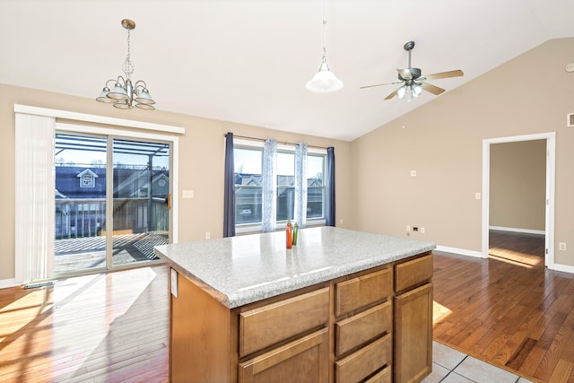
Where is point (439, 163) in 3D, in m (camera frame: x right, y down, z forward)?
(3.19, -0.58, 5.67)

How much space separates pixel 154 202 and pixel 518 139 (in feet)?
21.0

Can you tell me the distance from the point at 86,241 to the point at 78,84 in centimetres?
242

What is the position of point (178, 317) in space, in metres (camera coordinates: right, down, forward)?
(-0.60, 0.69, 1.50)

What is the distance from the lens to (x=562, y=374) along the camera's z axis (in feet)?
6.35

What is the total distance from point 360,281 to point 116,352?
2062 millimetres

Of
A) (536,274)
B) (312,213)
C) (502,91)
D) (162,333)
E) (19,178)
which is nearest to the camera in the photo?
(162,333)

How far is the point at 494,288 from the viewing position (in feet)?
11.6

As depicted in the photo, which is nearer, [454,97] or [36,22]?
[36,22]

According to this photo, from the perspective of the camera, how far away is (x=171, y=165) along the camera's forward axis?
183 inches

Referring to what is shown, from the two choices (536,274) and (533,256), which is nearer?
(536,274)

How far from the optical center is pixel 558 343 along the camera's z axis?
7.59ft

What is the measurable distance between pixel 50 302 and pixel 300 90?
440 centimetres

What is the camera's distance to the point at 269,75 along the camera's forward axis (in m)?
4.09

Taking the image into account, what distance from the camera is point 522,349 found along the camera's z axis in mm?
2230

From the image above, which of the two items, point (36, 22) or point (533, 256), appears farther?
point (533, 256)

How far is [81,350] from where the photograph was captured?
2189mm

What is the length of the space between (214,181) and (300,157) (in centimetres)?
209

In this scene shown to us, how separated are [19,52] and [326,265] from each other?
13.3ft

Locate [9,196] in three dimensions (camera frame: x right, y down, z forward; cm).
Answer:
(-352, 7, 345)

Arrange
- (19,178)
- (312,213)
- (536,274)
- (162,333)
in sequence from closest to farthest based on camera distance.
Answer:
1. (162,333)
2. (19,178)
3. (536,274)
4. (312,213)

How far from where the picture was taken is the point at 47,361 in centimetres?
204

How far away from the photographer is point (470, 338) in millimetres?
2398
